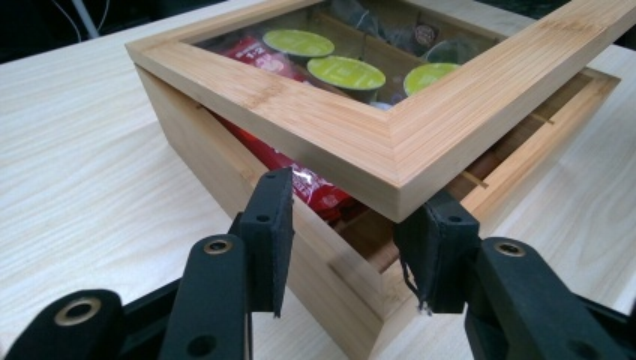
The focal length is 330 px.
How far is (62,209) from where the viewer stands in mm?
231

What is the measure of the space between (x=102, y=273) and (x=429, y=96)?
211 mm

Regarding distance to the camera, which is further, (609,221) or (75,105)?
(75,105)

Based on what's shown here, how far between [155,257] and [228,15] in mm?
184

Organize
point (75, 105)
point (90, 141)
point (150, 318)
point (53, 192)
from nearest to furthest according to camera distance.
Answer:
point (150, 318), point (53, 192), point (90, 141), point (75, 105)

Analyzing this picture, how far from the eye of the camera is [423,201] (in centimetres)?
8.0

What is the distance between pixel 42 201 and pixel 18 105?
0.496 feet

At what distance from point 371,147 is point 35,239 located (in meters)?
0.246

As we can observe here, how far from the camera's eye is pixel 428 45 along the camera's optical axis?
0.849ft

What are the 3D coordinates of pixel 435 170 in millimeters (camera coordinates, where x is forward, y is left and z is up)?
(76, -28, 2)

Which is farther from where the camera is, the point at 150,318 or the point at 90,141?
the point at 90,141

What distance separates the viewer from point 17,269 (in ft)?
0.654

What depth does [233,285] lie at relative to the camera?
5.7 cm

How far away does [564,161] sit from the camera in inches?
10.25

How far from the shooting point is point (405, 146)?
7.7 centimetres

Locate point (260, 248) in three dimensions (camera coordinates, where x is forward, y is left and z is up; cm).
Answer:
(7.4, 1.3, -1.6)

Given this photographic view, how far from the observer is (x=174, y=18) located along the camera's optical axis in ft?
1.504
